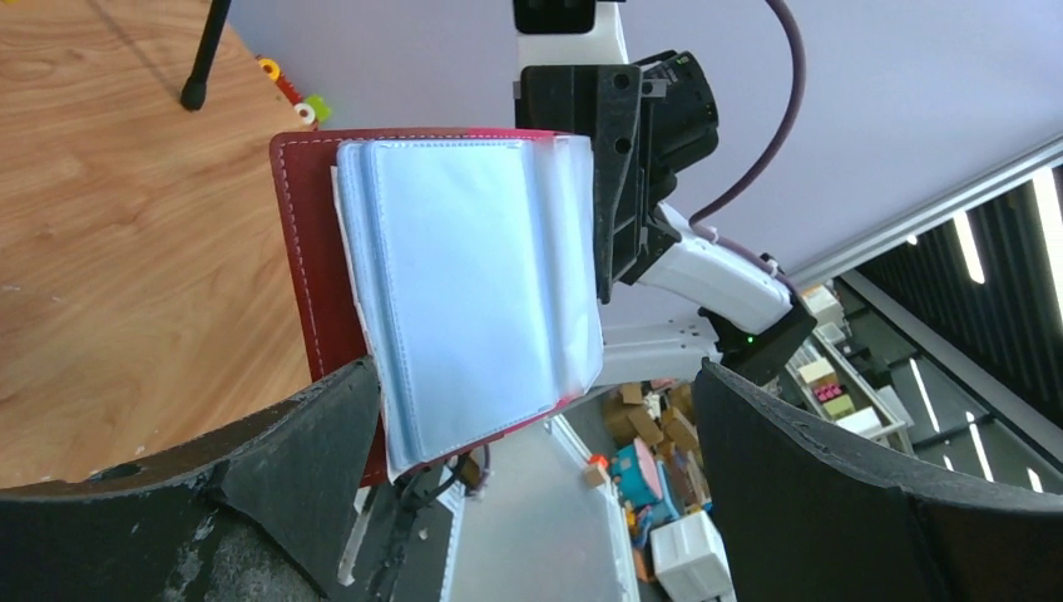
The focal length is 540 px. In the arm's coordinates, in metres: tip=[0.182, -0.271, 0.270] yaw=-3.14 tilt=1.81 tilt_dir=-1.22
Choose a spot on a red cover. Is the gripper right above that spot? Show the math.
Red cover: pixel (300, 149)
Where the gripper would land: (443, 423)
Offset right in the picture ≈ -0.081 m
Offset up in the picture ≈ 0.015 m
Picture right, in the arm's axes = (cos(yaw), sin(yaw)) = (cos(-3.14), sin(-3.14)) = (-1.000, -0.002)
Picture up, in the arm's axes = (-sin(yaw), cos(yaw)) = (0.002, -1.000)
Move = offset right * picture right + offset up * picture up = -0.081 * (-1.000, -0.002) + 0.015 * (0.002, -1.000) = (0.081, -0.015) m
Goal = tip + move = (0.182, -0.271) + (0.081, -0.015) = (0.263, -0.286) m
Distance to move = sqrt(0.081^2 + (-0.015)^2) = 0.082 m
Lined up (within 0.02 m)? 0.082 >= 0.02, so no
